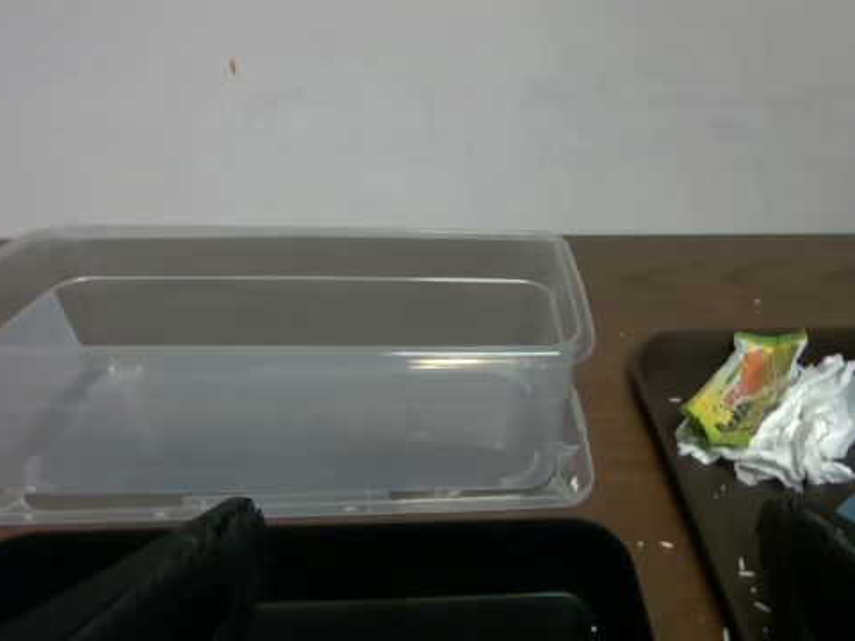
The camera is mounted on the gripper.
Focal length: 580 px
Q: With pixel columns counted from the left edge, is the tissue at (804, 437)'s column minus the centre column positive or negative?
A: positive
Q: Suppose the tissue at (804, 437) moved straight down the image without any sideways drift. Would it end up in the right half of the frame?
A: yes
